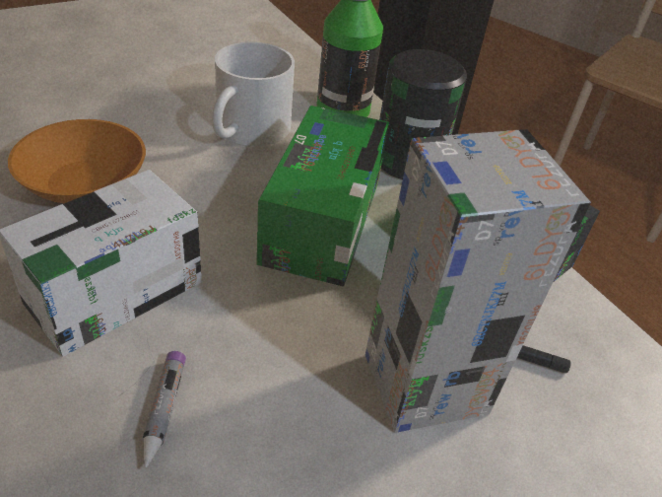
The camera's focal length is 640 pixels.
the can @ <419, 102> z distance from camera (cm):
59
lens-to-marker @ <163, 404> distance (cm):
42
point <344, 75> to point <432, 186> depth separation (cm):
35
direct distance the box @ <321, 195>–the can @ <419, 102> (cm):
15
point <604, 442> behind point <449, 268> (depth) (cm):
12
